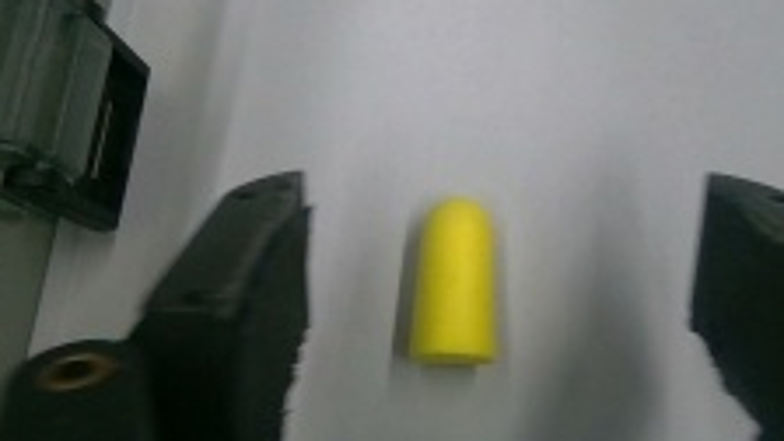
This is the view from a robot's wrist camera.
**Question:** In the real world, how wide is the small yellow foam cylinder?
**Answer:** 12mm

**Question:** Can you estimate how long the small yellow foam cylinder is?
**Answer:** 23mm

